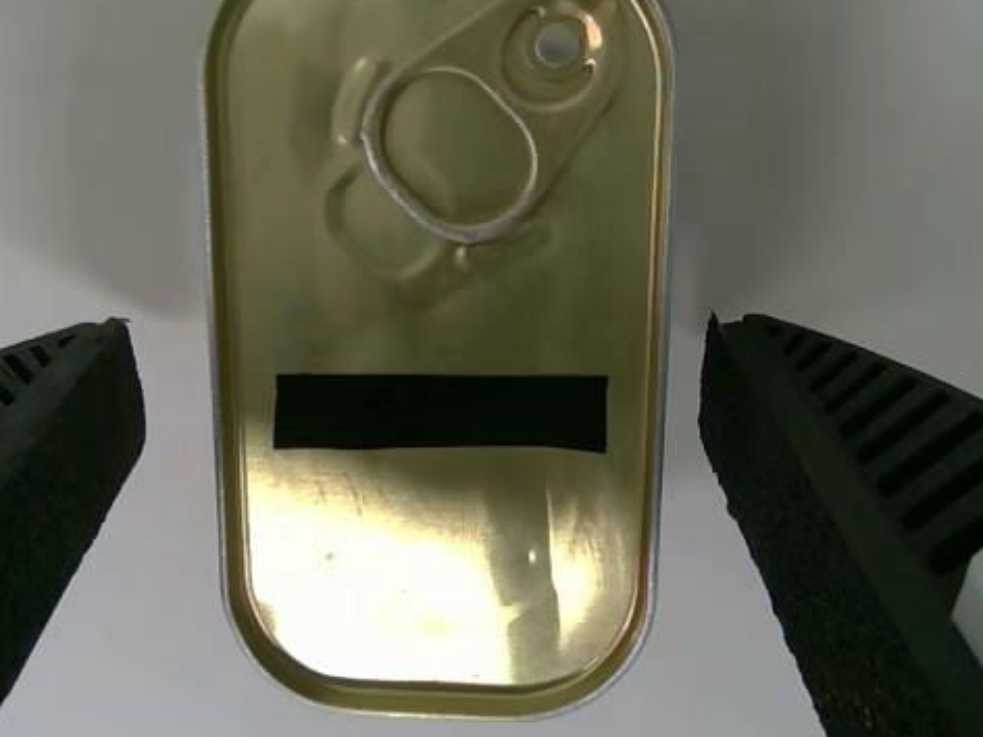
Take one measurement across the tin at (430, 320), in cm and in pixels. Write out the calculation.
True size ≈ 6.1 cm
Edge pixels: (213, 315), (665, 326)
Apparent size = √((665 − 213)² + (326 − 315)²) = 452 px
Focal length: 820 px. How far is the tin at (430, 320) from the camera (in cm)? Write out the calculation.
Distance from the camera = focal length × true size / apparent size = 820 × 6.1 / 452 = 11.1 cm
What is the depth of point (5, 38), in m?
0.150
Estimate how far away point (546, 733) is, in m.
0.170
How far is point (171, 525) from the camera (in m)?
0.165
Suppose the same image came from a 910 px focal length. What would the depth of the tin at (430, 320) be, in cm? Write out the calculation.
Distance from the camera = focal length × true size / apparent size = 910 × 6.1 / 452 = 12.3 cm
